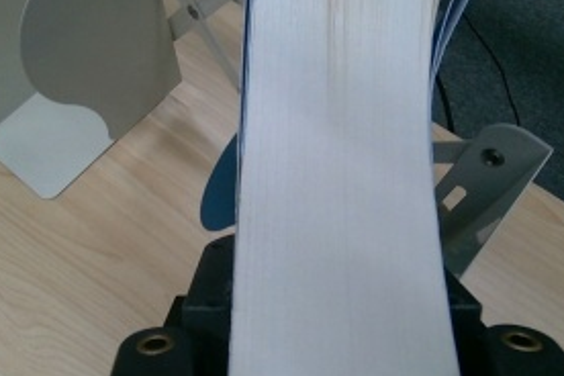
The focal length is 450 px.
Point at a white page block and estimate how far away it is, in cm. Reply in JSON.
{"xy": [338, 227], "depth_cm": 7.6}
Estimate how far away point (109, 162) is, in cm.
35.3
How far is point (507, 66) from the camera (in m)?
1.185
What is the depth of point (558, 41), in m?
1.212
